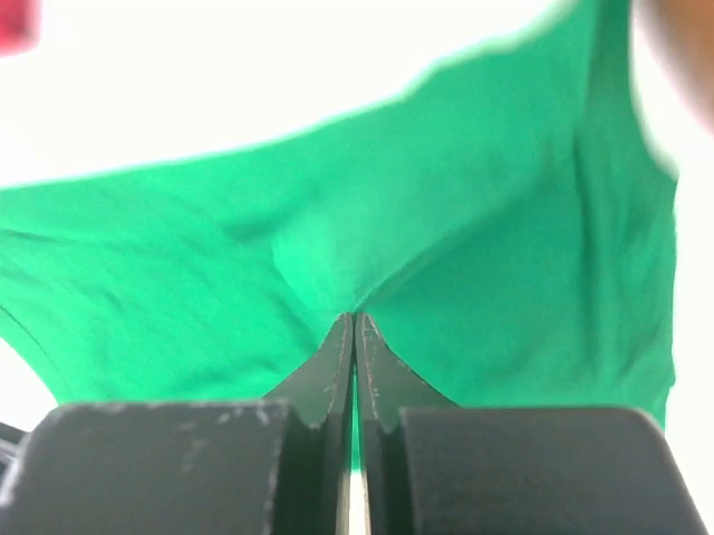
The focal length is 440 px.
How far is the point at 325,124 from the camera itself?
36.8cm

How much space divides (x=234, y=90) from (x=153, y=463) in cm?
44.2

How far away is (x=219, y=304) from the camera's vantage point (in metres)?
0.407

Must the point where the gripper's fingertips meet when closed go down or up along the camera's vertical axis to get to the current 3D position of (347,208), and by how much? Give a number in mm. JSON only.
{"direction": "up", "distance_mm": 69}

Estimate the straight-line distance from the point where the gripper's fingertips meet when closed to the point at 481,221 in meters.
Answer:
0.202

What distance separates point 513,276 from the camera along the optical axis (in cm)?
32.3

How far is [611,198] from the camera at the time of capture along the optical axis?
29.4 centimetres

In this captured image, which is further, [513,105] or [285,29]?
[285,29]

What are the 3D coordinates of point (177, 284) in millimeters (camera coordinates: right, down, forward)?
(-174, 11, 419)

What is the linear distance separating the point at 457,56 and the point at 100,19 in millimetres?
425

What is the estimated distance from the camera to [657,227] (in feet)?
0.927

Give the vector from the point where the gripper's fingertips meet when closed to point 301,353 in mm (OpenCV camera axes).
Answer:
(-48, 53, 232)

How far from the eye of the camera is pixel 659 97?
0.926 ft

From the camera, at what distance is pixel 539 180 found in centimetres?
30.7

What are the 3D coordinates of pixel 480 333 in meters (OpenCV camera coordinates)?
(0.093, 0.046, 0.332)

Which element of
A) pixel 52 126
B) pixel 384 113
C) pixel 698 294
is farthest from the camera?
pixel 52 126

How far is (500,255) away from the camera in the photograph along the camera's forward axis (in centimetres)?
32.5

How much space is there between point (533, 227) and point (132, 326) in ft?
1.267

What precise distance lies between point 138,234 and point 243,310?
13.1 cm

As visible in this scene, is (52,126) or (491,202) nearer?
(491,202)

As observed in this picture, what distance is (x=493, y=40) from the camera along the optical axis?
322 mm

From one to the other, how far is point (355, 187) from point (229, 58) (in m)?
0.201

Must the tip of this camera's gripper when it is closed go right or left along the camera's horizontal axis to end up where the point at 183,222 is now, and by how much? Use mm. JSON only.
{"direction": "left", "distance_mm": 163}

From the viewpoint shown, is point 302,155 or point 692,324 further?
point 302,155

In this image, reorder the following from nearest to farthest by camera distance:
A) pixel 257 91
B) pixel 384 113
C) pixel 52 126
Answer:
pixel 384 113, pixel 257 91, pixel 52 126

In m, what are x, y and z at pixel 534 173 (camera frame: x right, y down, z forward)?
(0.125, -0.071, 0.306)

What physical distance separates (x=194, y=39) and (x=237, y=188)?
0.589 ft
